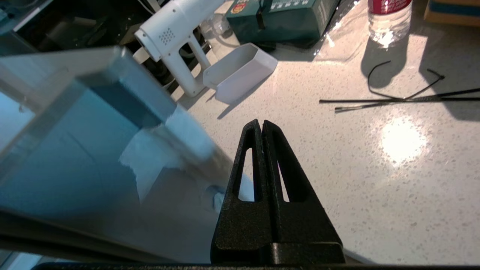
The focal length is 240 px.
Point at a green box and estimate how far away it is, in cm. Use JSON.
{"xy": [281, 15], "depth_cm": 52.5}
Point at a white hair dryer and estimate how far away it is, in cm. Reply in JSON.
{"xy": [176, 34], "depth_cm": 52.5}
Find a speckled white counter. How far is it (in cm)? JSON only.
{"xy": [337, 180], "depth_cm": 33.8}
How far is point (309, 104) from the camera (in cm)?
44.1
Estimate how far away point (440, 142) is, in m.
0.31
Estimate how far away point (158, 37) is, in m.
0.50
